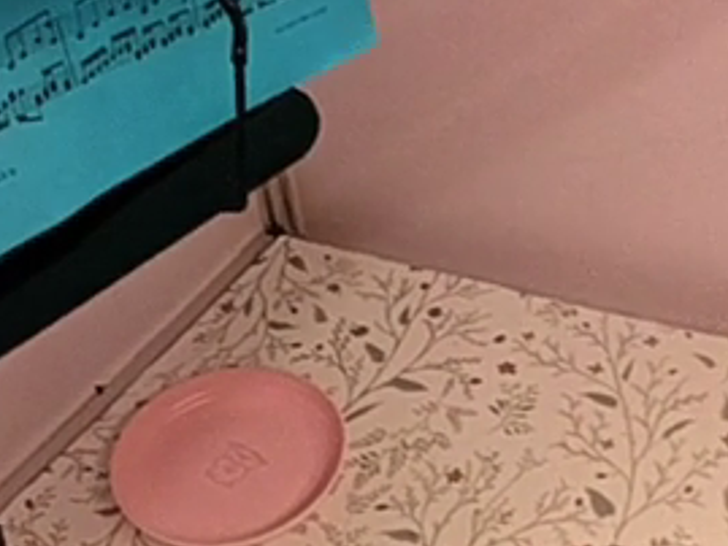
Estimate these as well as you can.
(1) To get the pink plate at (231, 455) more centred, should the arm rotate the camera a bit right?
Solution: no
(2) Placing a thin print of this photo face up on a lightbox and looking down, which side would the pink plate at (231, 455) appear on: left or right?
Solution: left
